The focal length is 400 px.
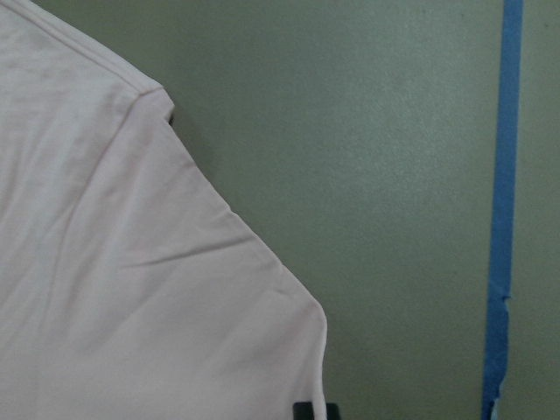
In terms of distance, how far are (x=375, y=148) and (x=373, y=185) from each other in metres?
0.020

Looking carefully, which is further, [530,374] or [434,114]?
[434,114]

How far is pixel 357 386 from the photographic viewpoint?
180 millimetres

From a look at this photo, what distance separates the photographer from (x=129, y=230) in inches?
7.98

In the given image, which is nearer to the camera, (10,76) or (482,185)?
(482,185)

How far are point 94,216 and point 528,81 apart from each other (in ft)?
0.772

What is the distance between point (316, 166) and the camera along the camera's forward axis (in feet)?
0.676

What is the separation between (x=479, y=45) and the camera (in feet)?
0.715

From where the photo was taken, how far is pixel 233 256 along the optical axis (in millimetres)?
197

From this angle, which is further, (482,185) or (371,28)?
(371,28)

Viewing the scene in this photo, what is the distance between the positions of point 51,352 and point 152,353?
0.049 m

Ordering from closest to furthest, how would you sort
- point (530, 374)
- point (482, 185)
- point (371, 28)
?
1. point (530, 374)
2. point (482, 185)
3. point (371, 28)

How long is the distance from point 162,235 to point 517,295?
0.171m

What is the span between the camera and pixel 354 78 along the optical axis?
21.7cm

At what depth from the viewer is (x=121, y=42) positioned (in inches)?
9.05

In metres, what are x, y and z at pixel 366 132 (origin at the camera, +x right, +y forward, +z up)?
(0.044, 0.209, 0.039)

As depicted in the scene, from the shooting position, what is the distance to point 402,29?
0.223 metres

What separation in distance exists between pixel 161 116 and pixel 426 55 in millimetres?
146

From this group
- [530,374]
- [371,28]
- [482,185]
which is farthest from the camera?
[371,28]

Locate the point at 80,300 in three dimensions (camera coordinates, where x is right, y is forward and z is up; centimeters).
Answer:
(-9.7, 19.5, -4.4)

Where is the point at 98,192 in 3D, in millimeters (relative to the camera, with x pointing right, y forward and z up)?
(-94, 208, 8)

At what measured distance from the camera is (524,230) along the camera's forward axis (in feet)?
0.634

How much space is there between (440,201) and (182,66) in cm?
15.5
